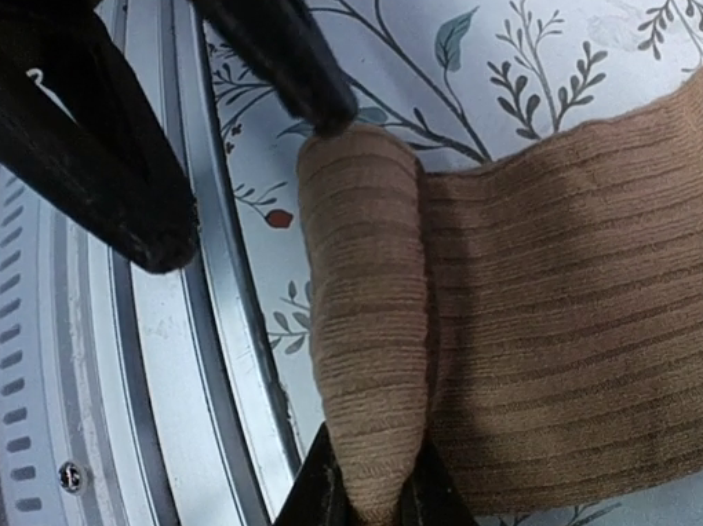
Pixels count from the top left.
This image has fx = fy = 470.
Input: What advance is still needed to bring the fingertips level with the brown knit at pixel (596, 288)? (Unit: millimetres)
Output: 12 millimetres.
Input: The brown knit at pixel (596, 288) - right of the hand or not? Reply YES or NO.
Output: YES.
